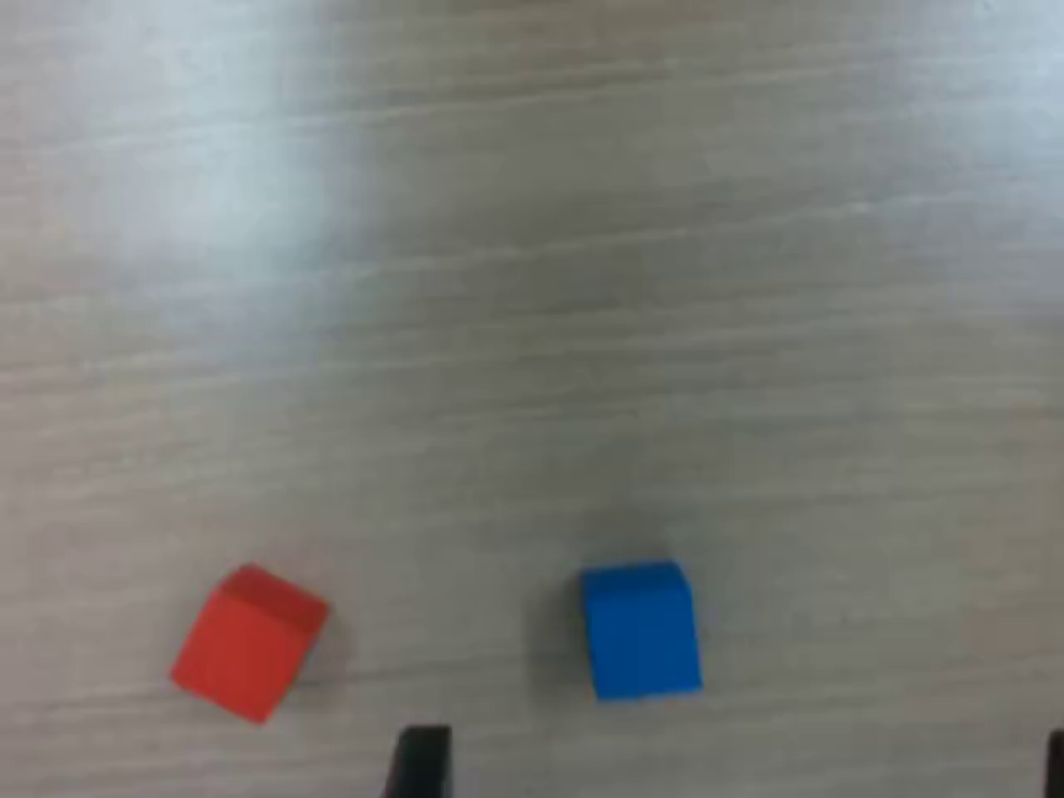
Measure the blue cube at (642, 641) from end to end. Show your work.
Real span ~ 3.2 cm
Edge pixels: (633, 566), (649, 694)
Span in the image = sqrt((649 - 633)**2 + (694 - 566)**2) = 129 px
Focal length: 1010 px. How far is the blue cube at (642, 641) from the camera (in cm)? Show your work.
Depth = focal length * real span / span in the image = 1010 * 3.2 / 129 = 25.1 cm
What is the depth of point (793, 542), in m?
0.265
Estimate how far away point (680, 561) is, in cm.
26.5
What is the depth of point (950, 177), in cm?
25.6
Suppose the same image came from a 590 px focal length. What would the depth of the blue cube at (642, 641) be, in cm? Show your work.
Depth = focal length * real span / span in the image = 590 * 3.2 / 129 = 14.6 cm
